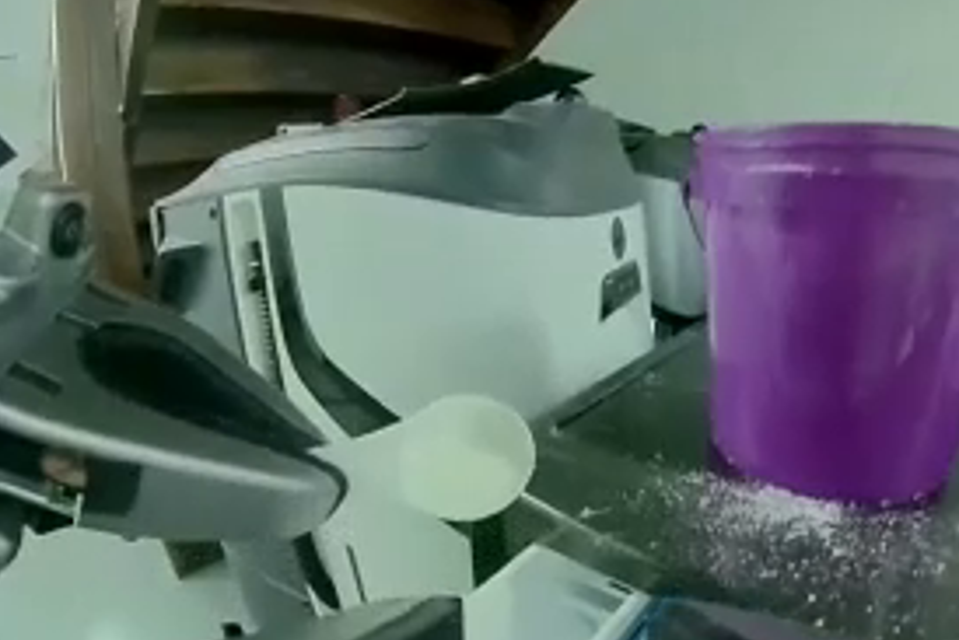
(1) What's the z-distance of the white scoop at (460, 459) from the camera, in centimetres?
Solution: 18.1 cm.
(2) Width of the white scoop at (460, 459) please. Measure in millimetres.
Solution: 56 mm.
